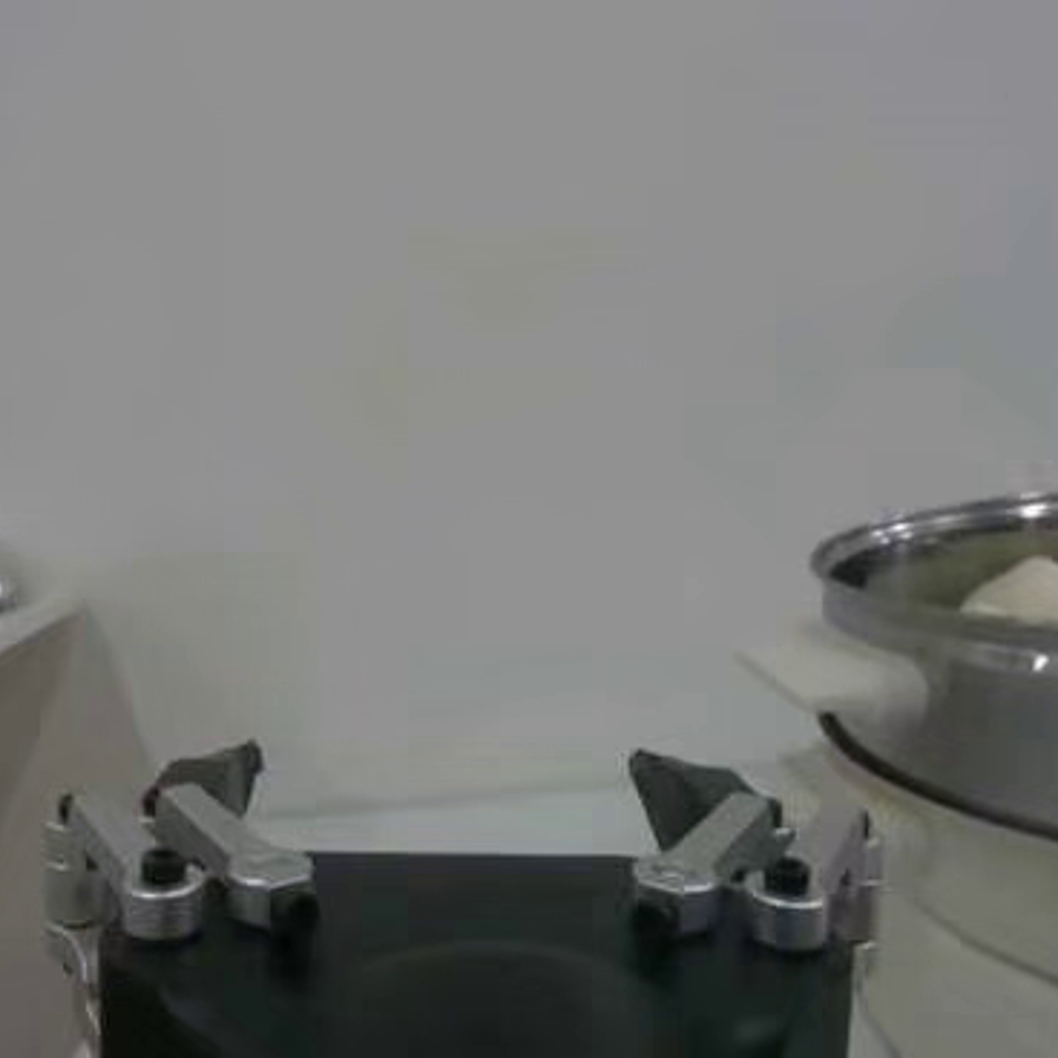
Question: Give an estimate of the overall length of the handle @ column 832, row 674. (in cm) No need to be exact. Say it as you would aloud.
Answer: Seven centimetres

